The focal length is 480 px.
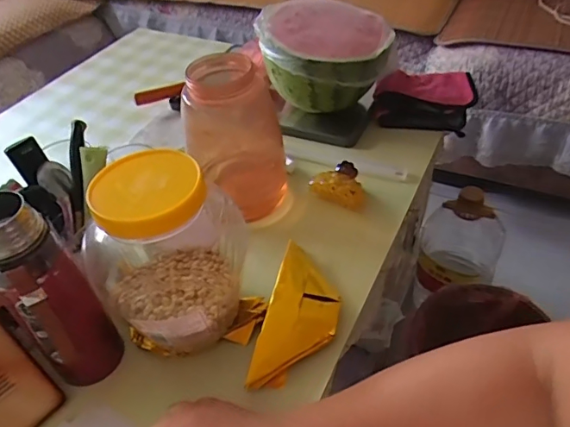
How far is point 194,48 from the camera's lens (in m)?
1.046

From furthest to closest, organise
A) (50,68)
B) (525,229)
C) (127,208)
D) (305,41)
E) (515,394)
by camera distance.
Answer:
(50,68), (525,229), (305,41), (127,208), (515,394)

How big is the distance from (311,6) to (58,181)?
462 mm

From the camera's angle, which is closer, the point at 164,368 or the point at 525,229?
the point at 164,368

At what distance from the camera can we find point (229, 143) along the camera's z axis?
0.548m

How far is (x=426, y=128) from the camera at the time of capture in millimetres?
767

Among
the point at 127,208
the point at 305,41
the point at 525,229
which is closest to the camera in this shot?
the point at 127,208

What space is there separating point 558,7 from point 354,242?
3.228 ft

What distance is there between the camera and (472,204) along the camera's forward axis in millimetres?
860

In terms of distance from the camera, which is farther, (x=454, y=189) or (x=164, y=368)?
(x=454, y=189)

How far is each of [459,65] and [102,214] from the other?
3.236 ft

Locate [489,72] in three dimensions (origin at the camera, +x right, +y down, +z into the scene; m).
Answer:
(0.469, -0.324, 1.089)

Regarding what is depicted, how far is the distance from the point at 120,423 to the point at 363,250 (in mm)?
318

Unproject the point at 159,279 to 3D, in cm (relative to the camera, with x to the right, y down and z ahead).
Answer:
(-13.5, 7.1, 52.2)

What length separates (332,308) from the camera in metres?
0.525

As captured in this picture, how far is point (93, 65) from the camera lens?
1.001 meters

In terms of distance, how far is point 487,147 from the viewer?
1.171m

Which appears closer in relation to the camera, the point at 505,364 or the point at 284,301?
the point at 505,364

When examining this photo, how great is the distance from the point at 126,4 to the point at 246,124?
1.198m

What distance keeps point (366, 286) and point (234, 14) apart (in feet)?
3.471

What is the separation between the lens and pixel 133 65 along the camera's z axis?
3.327 ft

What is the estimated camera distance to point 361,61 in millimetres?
669

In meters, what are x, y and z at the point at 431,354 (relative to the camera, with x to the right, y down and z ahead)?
(0.114, 0.110, 0.373)
